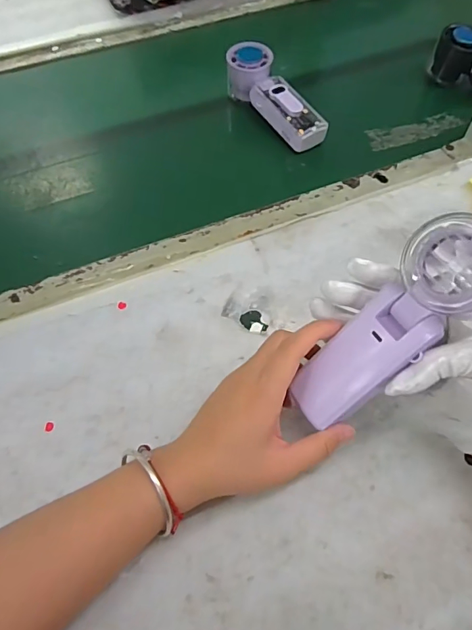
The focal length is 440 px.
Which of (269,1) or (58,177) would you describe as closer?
(58,177)

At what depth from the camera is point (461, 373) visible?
267mm

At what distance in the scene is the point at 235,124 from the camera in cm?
65.4

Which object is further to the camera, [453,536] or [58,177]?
[58,177]

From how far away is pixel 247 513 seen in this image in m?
0.318

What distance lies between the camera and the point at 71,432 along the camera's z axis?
357mm

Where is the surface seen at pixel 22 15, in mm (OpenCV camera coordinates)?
(-349, -489, 726)

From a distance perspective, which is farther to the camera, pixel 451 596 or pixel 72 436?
pixel 72 436

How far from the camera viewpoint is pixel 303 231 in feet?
1.521

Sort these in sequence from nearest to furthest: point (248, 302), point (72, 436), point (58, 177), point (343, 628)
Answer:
1. point (343, 628)
2. point (72, 436)
3. point (248, 302)
4. point (58, 177)

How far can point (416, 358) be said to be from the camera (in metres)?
0.279

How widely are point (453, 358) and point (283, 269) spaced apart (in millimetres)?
204

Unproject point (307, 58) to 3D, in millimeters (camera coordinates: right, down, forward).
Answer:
(144, -518, 898)

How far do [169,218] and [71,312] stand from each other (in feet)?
1.014

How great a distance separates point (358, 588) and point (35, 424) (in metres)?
0.268

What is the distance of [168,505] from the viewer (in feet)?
0.927

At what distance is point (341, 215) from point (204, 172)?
28.0cm

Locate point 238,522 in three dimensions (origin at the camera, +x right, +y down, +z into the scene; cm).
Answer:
(0.2, 14.7, 31.6)

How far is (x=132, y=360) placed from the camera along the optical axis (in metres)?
0.387

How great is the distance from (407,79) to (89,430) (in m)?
0.717

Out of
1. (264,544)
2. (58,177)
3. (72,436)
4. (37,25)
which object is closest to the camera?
(264,544)

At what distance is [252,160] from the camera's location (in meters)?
0.685

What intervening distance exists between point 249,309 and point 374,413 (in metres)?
0.144
